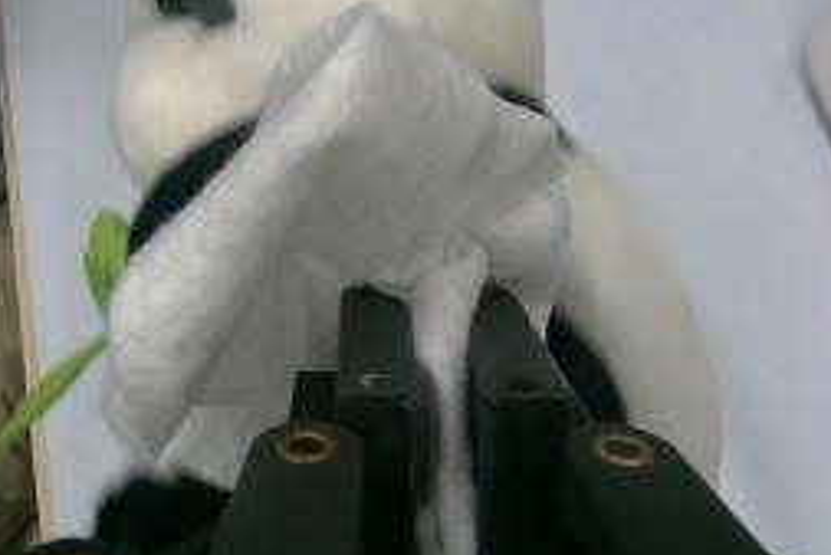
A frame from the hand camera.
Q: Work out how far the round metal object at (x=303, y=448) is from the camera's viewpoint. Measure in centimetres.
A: 8.7 centimeters.
